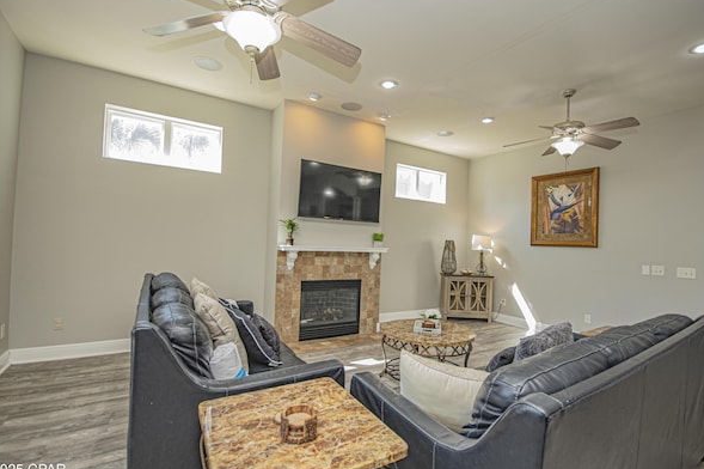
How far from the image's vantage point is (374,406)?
146 centimetres

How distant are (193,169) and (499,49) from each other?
3576 millimetres

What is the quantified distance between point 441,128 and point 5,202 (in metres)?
5.03

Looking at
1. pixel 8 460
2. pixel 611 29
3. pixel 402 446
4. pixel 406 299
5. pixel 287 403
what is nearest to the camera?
pixel 402 446

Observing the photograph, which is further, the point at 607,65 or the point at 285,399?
the point at 607,65

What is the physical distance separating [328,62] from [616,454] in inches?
138

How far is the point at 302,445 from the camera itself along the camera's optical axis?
1016 millimetres

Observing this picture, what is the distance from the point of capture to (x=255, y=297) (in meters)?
4.70

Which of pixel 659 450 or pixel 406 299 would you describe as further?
pixel 406 299

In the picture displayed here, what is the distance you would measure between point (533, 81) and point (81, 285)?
17.0ft

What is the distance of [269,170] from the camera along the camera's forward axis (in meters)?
4.82

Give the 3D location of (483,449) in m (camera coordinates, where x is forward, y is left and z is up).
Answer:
(1.04, -0.40, -0.65)

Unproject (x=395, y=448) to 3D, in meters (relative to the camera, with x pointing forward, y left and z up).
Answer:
(1.01, -0.13, -0.62)

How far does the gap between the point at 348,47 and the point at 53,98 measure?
3409 millimetres

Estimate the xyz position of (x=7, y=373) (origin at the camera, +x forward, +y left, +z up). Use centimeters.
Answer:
(324, 311, -126)

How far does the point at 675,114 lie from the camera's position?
412 centimetres

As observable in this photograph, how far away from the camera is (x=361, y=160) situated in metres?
5.00

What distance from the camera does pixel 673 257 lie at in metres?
4.06

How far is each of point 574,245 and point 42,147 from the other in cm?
664

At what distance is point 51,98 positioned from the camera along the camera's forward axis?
3.66 metres

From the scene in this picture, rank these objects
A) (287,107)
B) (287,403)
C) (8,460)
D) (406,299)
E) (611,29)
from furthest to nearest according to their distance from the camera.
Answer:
(406,299)
(287,107)
(611,29)
(8,460)
(287,403)

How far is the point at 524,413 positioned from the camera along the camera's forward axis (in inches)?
37.4

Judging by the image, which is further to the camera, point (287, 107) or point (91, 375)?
point (287, 107)
